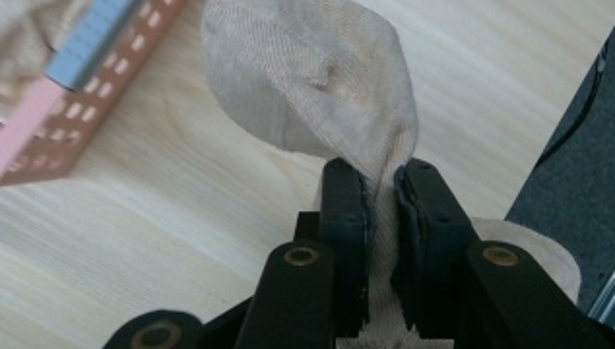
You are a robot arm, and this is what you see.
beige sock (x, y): (317, 78)
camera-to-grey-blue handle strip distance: 16.6 cm.
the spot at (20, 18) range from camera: 22.5 cm.
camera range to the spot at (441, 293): 7.9 cm.
